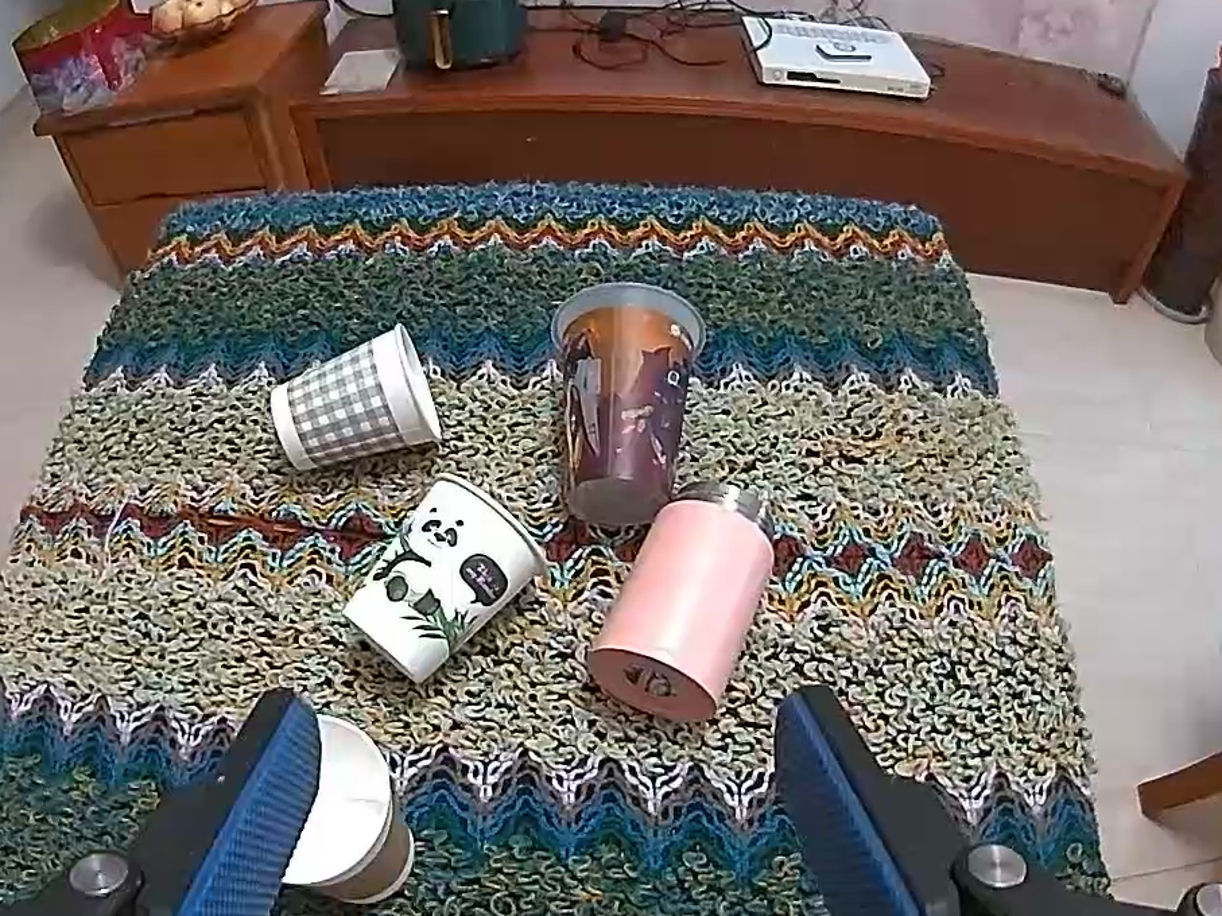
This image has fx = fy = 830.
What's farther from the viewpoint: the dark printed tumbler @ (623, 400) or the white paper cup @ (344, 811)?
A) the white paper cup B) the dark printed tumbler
B)
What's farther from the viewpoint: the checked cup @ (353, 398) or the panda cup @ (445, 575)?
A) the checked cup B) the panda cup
A)
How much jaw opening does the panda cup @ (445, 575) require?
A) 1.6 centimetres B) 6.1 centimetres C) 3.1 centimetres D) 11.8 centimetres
B)
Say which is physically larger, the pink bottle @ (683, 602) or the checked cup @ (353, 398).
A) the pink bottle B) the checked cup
A)
